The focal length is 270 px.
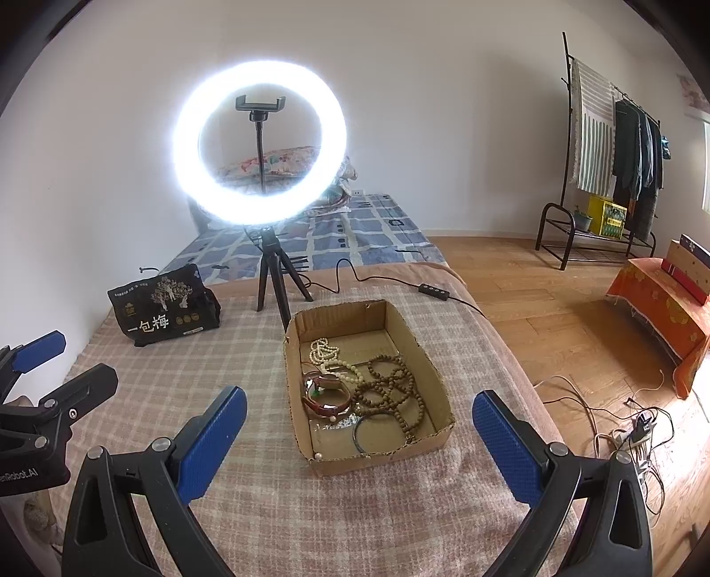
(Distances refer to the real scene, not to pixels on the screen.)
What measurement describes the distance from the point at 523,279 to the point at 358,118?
1.329m

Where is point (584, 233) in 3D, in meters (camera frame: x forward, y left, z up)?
(1.334, -1.557, 0.518)

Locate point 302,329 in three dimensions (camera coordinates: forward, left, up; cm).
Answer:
(45.2, 9.1, -3.6)

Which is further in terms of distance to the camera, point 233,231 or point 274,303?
point 233,231

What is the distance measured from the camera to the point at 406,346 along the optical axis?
0.401 meters

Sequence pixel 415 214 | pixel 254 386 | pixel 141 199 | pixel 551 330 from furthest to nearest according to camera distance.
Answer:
pixel 415 214
pixel 551 330
pixel 141 199
pixel 254 386

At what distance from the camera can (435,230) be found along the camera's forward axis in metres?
1.794

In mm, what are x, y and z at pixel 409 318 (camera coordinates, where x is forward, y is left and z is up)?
(512, -99, -18)

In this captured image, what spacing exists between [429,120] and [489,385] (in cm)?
164.1

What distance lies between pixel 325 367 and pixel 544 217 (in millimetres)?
1842

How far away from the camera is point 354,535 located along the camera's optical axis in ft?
0.688

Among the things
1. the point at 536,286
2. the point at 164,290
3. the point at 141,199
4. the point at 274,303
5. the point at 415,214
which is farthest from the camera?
the point at 415,214

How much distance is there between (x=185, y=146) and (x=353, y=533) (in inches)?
20.95

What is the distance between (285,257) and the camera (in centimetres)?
47.9

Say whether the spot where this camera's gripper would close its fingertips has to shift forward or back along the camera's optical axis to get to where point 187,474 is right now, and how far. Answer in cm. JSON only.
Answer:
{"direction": "back", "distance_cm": 7.2}

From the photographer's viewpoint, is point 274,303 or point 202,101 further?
point 274,303

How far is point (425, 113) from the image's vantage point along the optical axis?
4.366 feet

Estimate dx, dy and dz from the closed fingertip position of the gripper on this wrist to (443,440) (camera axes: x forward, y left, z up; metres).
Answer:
(0.139, -0.095, -0.111)

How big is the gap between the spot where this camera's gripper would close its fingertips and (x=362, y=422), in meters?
0.224

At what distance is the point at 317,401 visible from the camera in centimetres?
35.8

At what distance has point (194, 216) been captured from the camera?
1092mm

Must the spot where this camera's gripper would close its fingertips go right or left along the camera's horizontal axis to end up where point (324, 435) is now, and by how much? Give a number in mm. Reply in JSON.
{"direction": "left", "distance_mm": 41}

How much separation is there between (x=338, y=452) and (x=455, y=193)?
1.788m

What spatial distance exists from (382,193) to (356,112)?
55.2 centimetres

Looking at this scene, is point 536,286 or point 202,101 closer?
point 202,101

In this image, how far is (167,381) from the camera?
38.6 cm

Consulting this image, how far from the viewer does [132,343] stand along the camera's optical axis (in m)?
0.464
